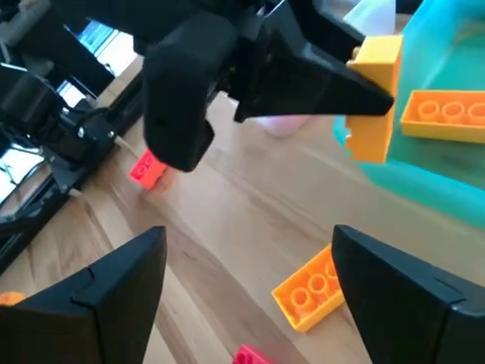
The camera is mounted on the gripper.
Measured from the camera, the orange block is 9.2 inches away.
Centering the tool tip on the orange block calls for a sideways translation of 2.1 inches to the right.
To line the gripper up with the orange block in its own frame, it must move 3.9 inches down.
